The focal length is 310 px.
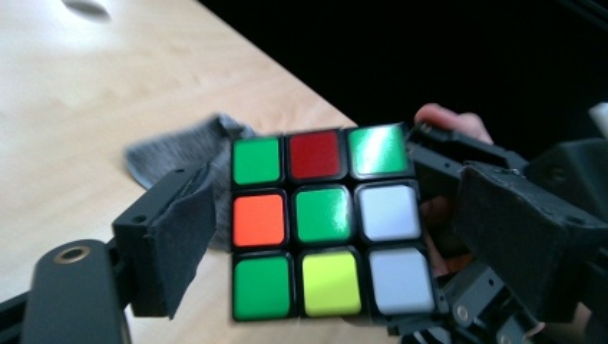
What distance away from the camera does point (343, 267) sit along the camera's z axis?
98 millimetres

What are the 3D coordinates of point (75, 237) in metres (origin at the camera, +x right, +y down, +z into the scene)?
(-0.144, 0.041, 0.195)

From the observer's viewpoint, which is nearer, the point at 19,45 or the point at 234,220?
the point at 234,220

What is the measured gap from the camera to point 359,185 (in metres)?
0.10

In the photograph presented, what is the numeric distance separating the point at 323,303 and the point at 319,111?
0.45 metres

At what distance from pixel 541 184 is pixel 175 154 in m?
0.27

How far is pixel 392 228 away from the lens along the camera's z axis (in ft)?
0.32

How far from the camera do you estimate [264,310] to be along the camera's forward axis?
9.6 cm

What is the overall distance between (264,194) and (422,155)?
0.10 metres

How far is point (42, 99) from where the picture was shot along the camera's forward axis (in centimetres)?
25.9

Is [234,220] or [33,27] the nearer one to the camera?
[234,220]

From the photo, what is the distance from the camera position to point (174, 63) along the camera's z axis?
0.40 metres

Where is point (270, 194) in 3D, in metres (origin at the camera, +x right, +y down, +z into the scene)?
(-0.011, 0.008, 0.106)

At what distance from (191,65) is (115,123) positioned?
6.94 inches

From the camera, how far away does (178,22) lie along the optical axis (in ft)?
1.64

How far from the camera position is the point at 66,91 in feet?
0.92

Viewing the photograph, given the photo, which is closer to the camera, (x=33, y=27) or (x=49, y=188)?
(x=49, y=188)

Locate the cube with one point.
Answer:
(326, 221)
